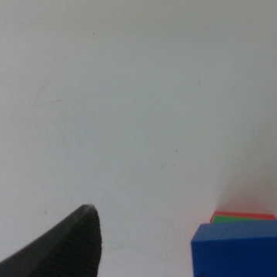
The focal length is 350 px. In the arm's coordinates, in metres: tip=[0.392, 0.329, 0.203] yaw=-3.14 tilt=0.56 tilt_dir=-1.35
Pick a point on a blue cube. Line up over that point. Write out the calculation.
Blue cube: pixel (248, 246)
Spot straight below the gripper: (219, 219)
Gap right in the picture ≈ 0.018 m
Gap up in the picture ≈ -0.009 m
Picture right, in the arm's axes = (cos(yaw), sin(yaw)) = (cos(-3.14), sin(-3.14)) = (-1.000, -0.002)
Picture up, in the arm's axes = (-sin(yaw), cos(yaw)) = (0.002, -1.000)
Move = gap right × picture right + gap up × picture up = 0.018 × (-1.000, -0.002) + (-0.009) × (0.002, -1.000) = (-0.018, 0.009) m
Target = tip + move = (0.392, 0.329) + (-0.018, 0.009) = (0.374, 0.338) m
Length of the move = √((-0.018)² + 0.009²) = 0.02012 m
Lined up before the move (within 0.02 m)? 0.02012 ≥ 0.02, so no
